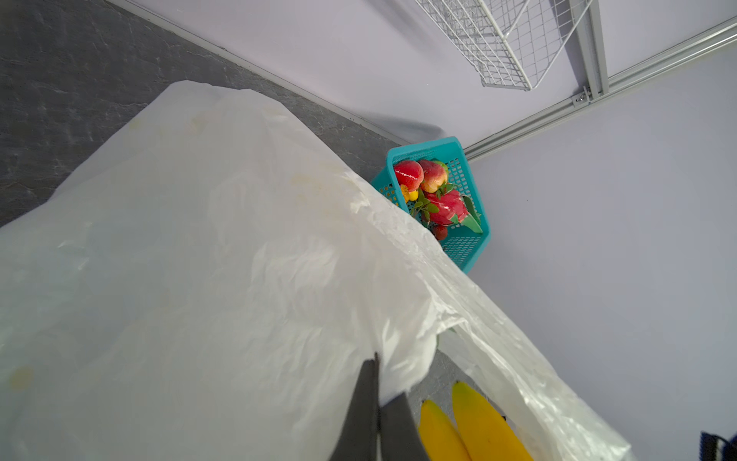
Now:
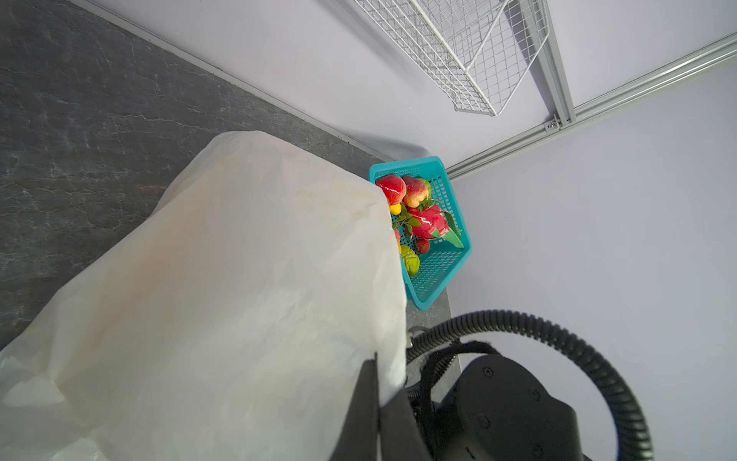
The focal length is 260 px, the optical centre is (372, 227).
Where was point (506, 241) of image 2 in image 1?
[527, 225]
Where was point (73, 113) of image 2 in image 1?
[74, 104]
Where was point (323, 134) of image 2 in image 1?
[335, 117]
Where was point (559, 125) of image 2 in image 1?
[589, 98]
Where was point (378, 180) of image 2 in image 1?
[395, 165]
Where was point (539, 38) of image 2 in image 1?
[579, 2]
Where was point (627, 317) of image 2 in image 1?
[659, 304]
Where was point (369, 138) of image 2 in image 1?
[383, 119]
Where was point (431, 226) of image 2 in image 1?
[449, 211]
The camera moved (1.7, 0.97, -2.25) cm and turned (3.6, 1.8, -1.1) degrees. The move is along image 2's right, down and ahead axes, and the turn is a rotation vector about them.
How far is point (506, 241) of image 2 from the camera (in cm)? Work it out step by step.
Same point in image 1: (527, 225)
Lens distortion: small
Corrected for the turn = (527, 225) rotated by (-3.6, -1.8, 1.1) degrees = (516, 244)
Shift in x = 516 - 506 = 10 px
Pixels from centre = 516 - 372 = 144 px
Depth = (focal length * move right - pixels from centre * move ahead) / shift = (260 * 1.7 - 144 * (-2.25)) / 10 = (442 - (-324)) / 10 = 766 / 10 = 76.6 cm
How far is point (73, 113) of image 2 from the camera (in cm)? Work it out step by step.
Same point in image 1: (74, 104)
Lens distortion: small, but non-square pixels can throw off triangulation
Estimated depth ~ 26.9 cm
